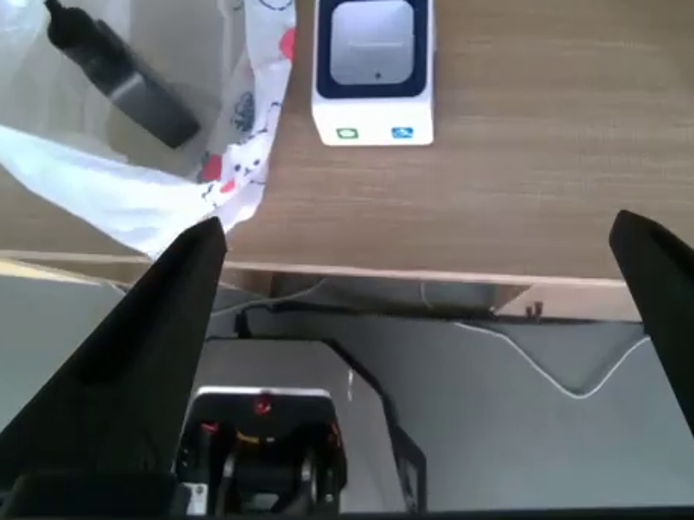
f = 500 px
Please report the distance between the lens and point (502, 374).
41.9 in.

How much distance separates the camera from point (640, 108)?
15.4 in.

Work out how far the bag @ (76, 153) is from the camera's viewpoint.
13.7 in.

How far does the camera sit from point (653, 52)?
15.6 in.

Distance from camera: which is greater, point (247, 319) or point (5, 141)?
Point (247, 319).

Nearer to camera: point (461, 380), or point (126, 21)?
Point (126, 21).

